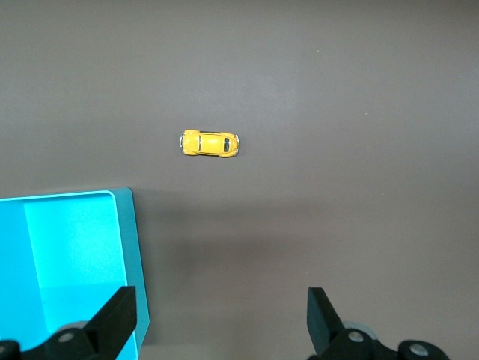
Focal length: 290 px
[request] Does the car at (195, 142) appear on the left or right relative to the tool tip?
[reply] Left
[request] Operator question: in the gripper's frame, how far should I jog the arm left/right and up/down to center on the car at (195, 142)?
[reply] Left 76 millimeters and up 105 millimeters
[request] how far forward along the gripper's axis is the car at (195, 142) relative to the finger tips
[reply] 386 millimeters
